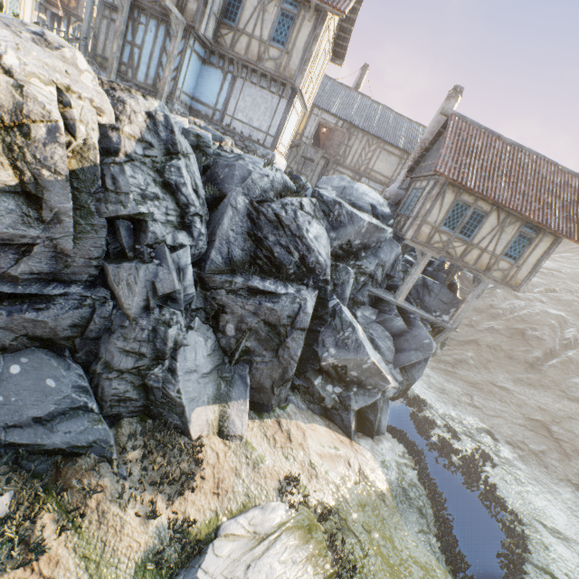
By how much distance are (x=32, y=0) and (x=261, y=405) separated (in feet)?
94.7

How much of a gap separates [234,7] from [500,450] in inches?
1120

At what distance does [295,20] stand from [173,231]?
12025 millimetres

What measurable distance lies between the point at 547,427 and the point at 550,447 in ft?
7.25

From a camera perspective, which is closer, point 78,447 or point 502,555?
point 78,447

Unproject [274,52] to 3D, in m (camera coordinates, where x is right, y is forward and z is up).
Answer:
(-0.69, 13.29, 10.86)

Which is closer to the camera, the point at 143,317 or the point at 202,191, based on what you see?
the point at 143,317

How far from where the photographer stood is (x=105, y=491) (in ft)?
21.1

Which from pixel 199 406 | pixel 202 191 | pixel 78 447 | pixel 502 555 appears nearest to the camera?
pixel 78 447

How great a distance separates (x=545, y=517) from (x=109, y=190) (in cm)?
2358

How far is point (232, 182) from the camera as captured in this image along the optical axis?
30.5 ft

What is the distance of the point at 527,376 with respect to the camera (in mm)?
26609

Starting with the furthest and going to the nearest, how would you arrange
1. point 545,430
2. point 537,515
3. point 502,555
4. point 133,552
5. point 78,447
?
point 545,430 > point 537,515 > point 502,555 > point 78,447 > point 133,552

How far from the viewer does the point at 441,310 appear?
52.1 feet

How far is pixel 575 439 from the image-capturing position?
805 inches

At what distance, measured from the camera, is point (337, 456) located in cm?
1112

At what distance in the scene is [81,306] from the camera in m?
6.82

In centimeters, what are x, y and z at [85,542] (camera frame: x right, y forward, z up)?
(-404, 573, -501)

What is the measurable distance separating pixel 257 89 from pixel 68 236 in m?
12.3

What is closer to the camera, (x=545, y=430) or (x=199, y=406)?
(x=199, y=406)

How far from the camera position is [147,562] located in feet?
19.6

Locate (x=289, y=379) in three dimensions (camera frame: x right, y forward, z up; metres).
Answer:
(0.02, 10.89, -3.39)

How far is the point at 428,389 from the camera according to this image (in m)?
23.2
